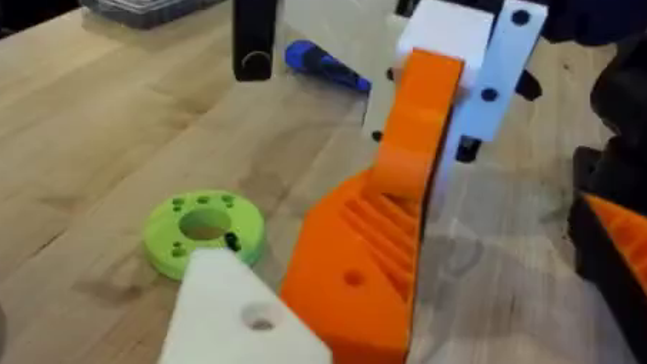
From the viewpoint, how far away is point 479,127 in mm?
261

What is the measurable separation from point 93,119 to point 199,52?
201mm

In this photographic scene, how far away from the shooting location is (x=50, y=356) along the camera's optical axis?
316 millimetres

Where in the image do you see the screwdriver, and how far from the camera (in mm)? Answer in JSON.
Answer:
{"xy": [322, 66], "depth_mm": 629}

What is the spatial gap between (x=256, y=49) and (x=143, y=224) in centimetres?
17.4

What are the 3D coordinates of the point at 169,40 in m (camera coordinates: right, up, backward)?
(-0.209, 0.192, -0.713)

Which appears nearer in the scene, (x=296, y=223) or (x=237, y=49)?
(x=237, y=49)

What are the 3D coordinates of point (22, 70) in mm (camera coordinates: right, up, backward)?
(-350, 129, -610)

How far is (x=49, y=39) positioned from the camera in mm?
686

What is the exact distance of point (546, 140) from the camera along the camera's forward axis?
0.578m

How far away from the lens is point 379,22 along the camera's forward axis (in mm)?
273

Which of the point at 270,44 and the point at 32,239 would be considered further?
the point at 32,239

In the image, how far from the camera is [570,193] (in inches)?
19.66

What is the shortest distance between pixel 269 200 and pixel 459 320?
18.7cm

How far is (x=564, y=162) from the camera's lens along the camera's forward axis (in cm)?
54.5

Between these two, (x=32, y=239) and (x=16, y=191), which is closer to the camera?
(x=32, y=239)

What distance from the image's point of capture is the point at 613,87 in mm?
393

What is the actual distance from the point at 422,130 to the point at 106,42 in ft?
2.087
